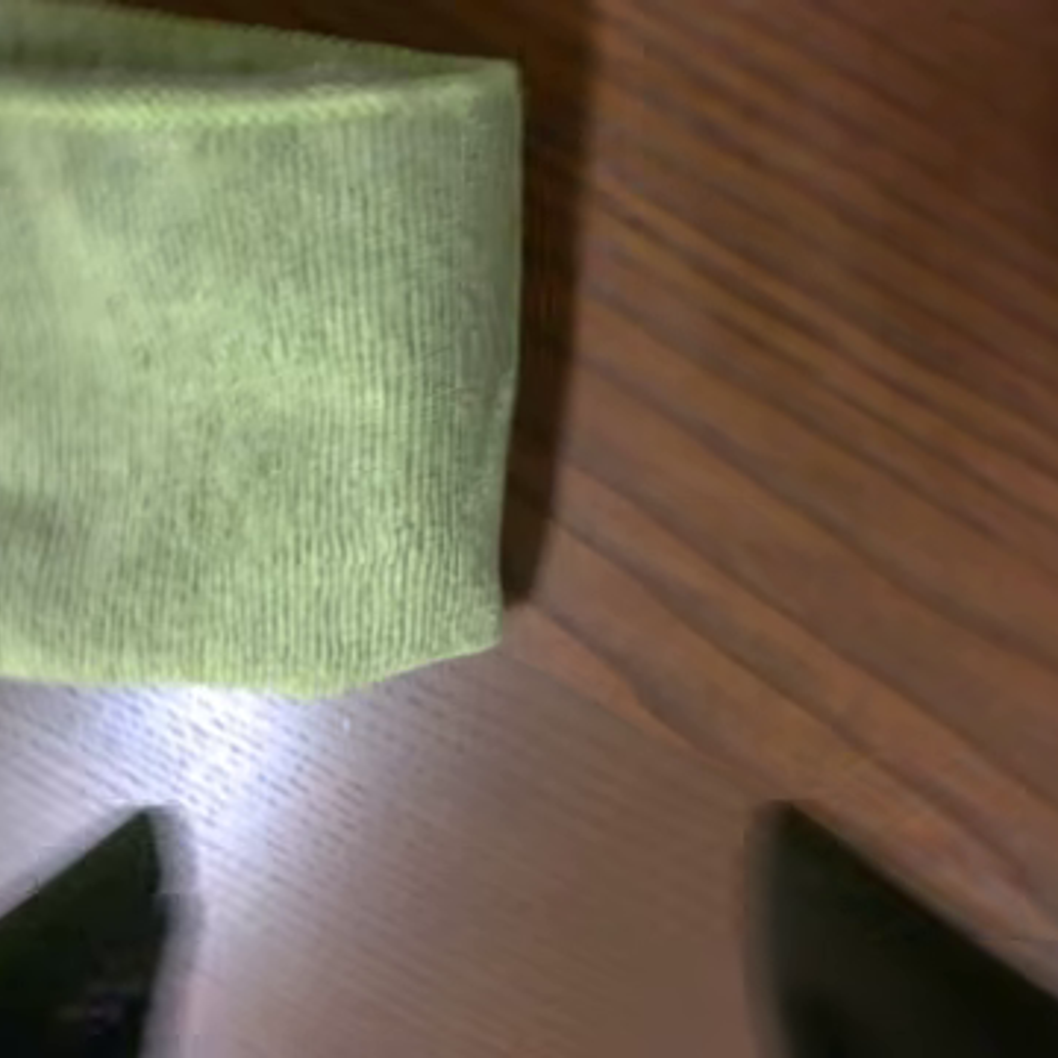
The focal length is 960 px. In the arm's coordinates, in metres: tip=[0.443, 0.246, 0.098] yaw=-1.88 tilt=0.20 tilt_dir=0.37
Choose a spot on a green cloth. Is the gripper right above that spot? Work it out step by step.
Green cloth: pixel (80, 254)
Going straight down, the gripper lands at: (521, 559)
Gap right in the picture ≈ -0.070 m
Gap up in the picture ≈ 0.061 m
Picture right, in the arm's axes = (cos(yaw), sin(yaw)) = (cos(-1.88), sin(-1.88)) = (-0.304, -0.953)
Picture up, in the arm's axes = (-sin(yaw), cos(yaw)) = (0.953, -0.304)
Move = gap right × picture right + gap up × picture up = -0.070 × (-0.304, -0.953) + 0.061 × (0.953, -0.304) = (0.079, 0.048) m
New position = tip + move = (0.443, 0.246) + (0.079, 0.048) = (0.522, 0.294) m
Distance to move = √(0.079² + 0.048²) = 0.092 m
Lined up (within 0.02 m)? 0.092 ≥ 0.02, so no
